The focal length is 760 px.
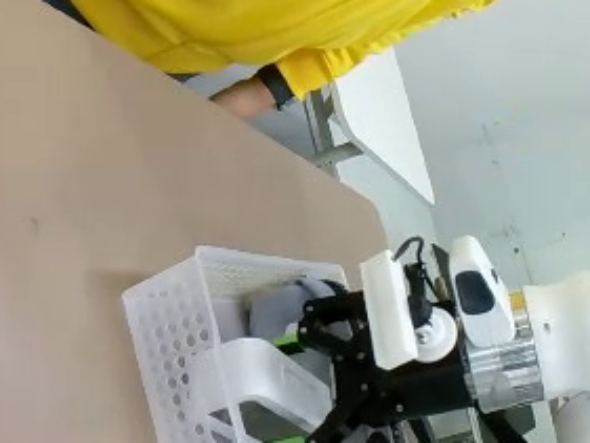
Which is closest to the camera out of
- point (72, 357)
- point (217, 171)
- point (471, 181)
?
point (72, 357)

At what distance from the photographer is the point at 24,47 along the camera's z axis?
0.522 m

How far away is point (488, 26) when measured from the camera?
2.859 meters

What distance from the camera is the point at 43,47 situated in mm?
542

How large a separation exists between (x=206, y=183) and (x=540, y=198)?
10.225 ft

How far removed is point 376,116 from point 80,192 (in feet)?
3.463

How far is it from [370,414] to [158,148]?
292 millimetres

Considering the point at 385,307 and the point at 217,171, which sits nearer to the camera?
the point at 385,307

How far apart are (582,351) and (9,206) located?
395mm

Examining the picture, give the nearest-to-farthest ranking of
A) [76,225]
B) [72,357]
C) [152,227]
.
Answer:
[72,357] → [76,225] → [152,227]

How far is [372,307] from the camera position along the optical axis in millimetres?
482

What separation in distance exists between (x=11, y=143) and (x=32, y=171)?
24 millimetres

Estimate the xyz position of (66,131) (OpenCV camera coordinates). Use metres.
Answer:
(-0.167, -0.069, 0.540)

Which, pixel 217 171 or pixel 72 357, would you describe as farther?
pixel 217 171

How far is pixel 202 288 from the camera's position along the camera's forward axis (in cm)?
50.4

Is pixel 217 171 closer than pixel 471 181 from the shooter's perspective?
Yes

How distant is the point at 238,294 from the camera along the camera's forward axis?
0.688 metres

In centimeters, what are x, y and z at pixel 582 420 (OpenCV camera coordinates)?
(20.8, 14.2, 51.1)

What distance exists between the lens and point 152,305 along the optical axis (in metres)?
0.527

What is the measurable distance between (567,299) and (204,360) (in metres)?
0.257

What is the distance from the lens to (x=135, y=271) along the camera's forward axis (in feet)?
1.862

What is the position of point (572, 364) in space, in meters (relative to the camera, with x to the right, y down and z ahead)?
(0.193, 0.098, 0.501)

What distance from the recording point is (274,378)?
535 mm
